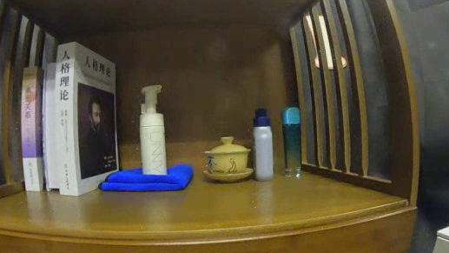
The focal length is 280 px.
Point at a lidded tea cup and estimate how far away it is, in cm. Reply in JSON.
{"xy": [228, 159], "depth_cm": 46.8}
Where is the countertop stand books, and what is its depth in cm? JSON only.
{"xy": [78, 119], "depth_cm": 41.0}
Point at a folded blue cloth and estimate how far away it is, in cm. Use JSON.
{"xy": [146, 179], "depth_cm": 43.7}
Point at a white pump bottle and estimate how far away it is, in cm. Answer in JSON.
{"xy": [152, 131], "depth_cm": 49.0}
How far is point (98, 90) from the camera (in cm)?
48.6
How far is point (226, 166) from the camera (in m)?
0.47
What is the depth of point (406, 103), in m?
0.25
